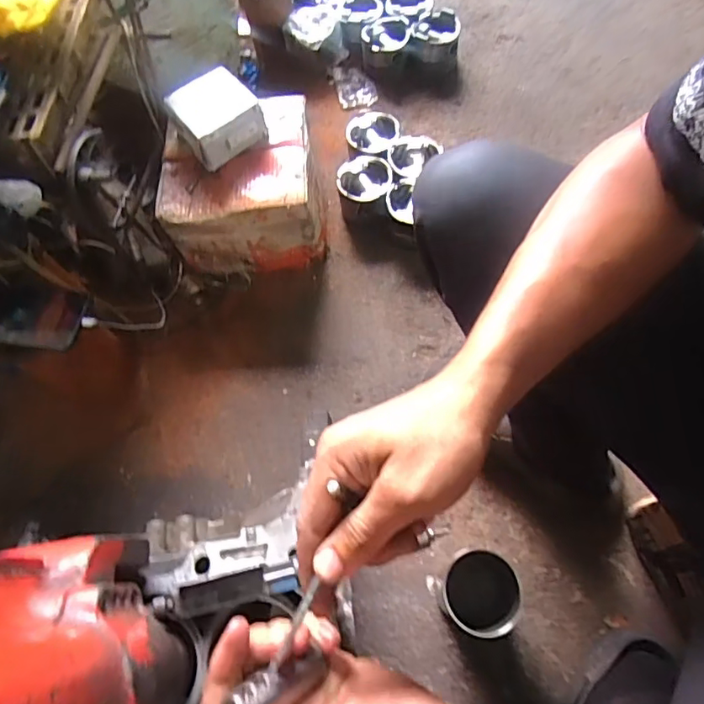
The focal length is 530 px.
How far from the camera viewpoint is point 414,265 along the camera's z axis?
85.6cm

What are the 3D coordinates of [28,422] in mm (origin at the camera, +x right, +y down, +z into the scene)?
(-465, 95, 778)

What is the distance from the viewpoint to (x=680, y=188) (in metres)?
0.314

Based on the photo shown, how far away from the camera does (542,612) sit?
67.5cm

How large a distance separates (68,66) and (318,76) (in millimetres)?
558

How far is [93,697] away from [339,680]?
12.2 centimetres

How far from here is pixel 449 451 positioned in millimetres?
272

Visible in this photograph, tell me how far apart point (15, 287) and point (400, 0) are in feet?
2.905

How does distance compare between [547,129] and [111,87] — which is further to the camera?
[111,87]

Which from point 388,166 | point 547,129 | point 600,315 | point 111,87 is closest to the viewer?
point 600,315

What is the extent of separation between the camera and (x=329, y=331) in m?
0.834

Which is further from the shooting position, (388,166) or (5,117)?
(388,166)

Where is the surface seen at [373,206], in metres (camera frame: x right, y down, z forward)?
(0.034, -0.238, 0.832)

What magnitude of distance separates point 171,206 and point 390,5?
65.2cm

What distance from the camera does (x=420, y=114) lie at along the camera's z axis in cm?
98.5

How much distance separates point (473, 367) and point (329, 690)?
0.604ft

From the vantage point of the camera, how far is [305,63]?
103.1 cm

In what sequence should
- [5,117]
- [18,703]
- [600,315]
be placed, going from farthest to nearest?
[5,117]
[600,315]
[18,703]

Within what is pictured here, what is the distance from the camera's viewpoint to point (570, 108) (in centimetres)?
95.0

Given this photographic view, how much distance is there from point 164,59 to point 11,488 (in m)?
0.801

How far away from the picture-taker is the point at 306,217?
74.1 cm

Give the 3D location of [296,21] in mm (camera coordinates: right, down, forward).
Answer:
(-113, -674, 1004)

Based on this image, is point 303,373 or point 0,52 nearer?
point 0,52
